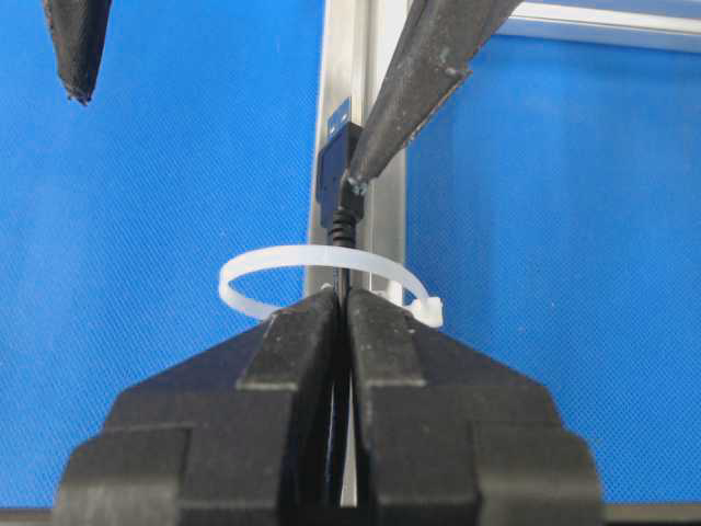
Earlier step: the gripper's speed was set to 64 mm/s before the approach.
1. Depth to the surface at [209, 324], please. Tell me briefly.
Roughly 9.0 inches from the viewpoint.
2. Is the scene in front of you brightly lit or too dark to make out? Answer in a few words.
Brightly lit
3. Quick one: depth of the plug at pixel [336, 174]? Tell me briefly.
The depth is 6.1 inches.
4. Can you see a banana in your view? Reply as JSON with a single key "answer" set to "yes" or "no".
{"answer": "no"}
5. What distance is the surface at [433, 366] from the camera at? Tell me briefly.
4.1 inches from the camera.
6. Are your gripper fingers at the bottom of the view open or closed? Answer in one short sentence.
The gripper fingers are closed.
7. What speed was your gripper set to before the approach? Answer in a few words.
64 mm/s
